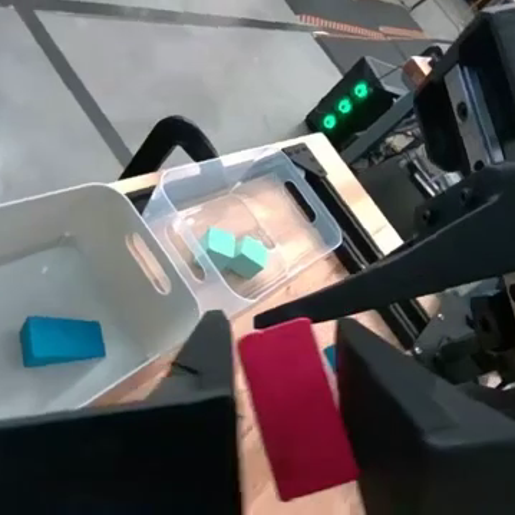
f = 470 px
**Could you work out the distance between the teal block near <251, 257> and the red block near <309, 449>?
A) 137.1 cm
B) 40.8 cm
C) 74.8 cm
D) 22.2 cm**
B

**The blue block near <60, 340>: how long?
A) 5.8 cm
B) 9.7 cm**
A

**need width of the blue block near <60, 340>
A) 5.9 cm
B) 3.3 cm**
B

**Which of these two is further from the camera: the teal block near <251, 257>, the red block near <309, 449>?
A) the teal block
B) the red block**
A

